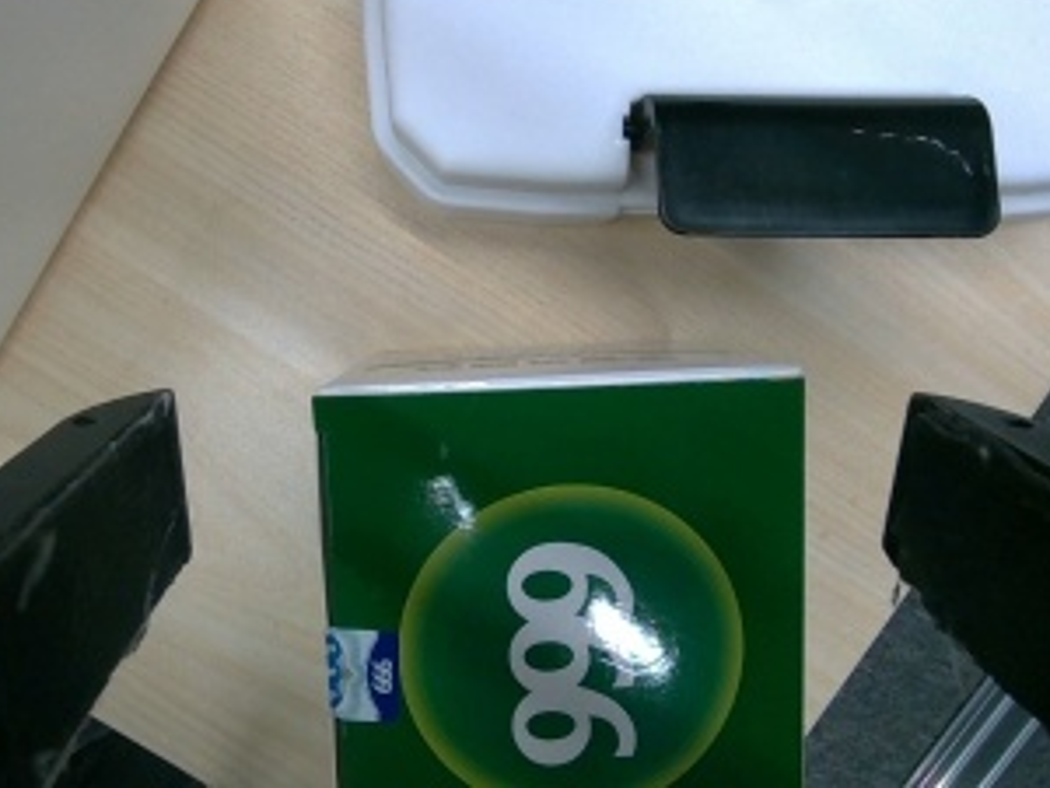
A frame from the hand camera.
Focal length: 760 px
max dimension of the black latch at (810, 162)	66 millimeters
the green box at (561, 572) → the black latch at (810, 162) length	93 millimeters
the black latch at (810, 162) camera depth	147 millimeters
